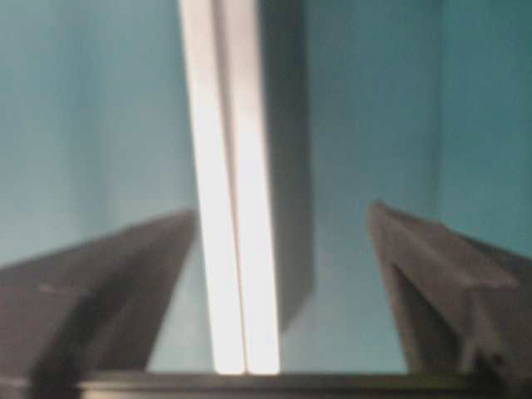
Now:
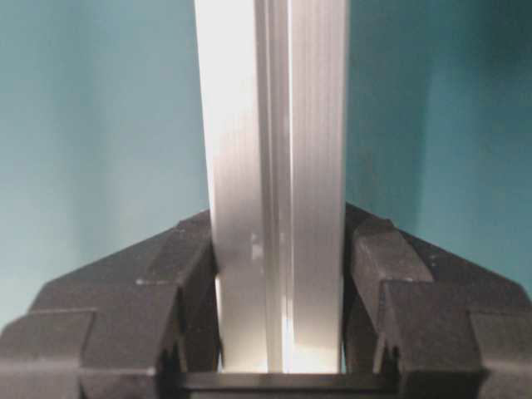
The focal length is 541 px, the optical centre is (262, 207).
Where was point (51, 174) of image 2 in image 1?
[61, 213]
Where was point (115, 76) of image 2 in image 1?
[113, 132]
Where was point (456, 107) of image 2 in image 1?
[390, 147]
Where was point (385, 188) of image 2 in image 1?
[337, 215]
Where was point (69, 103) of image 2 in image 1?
[76, 154]
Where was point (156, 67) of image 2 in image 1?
[146, 123]
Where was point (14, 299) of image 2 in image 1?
hidden
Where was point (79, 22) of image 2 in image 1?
[84, 90]
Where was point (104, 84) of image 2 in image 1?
[104, 138]
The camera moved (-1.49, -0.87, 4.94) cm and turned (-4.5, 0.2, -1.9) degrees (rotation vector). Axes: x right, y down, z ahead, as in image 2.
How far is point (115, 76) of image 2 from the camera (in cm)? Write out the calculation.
Same point in image 1: (113, 132)
Lens distortion: small
Without the rotation = (113, 132) rotated by (4.5, -0.2, 1.9) degrees = (112, 83)
Shift in y = 83 - 76 = 7 px, too small to triangulate
Depth by eye ≈ 22.7 cm
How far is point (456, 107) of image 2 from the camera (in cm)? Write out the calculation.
Same point in image 1: (390, 147)
Lens distortion: small
Without the rotation = (390, 147) rotated by (4.5, -0.2, 1.9) degrees = (392, 108)
Shift in x = 392 - 456 = -64 px
Pixels from centre = 392 - 262 = 130 px
Depth = (focal length * move right - pixels from centre * move ahead) / shift = (541 * (-1.49) - 130 * 4.94) / (-64) = (-806.09 - 642.2) / (-64) = -1448.29 / (-64) = 22.6 cm
